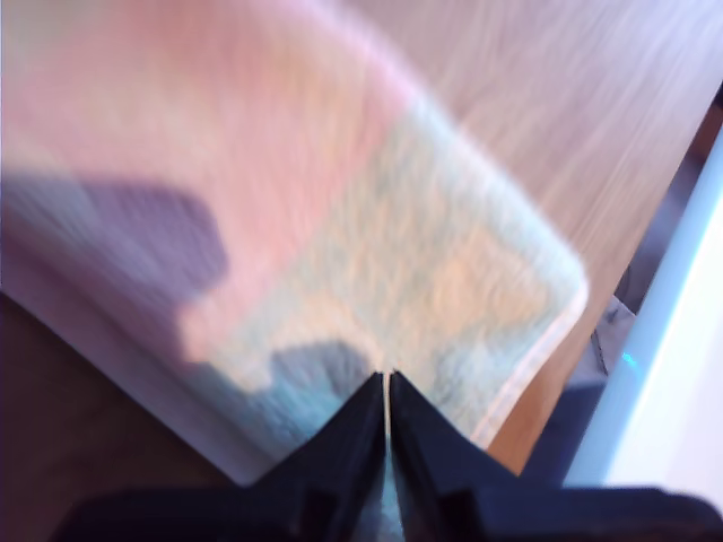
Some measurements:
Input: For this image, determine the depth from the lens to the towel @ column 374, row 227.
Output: 0.168m.
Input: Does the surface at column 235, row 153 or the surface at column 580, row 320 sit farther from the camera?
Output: The surface at column 580, row 320.
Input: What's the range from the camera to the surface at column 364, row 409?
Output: 0.108m.
